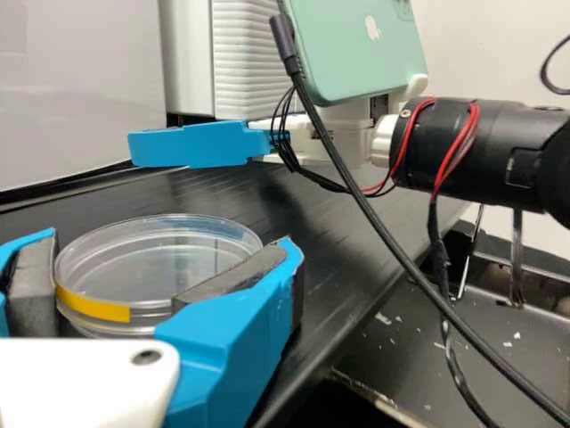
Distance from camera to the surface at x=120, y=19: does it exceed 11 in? yes
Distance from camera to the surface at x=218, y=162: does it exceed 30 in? no
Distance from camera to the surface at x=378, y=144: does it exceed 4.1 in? yes
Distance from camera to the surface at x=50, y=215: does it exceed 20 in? no
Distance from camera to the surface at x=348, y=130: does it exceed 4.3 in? yes
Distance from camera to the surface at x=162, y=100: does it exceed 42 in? no
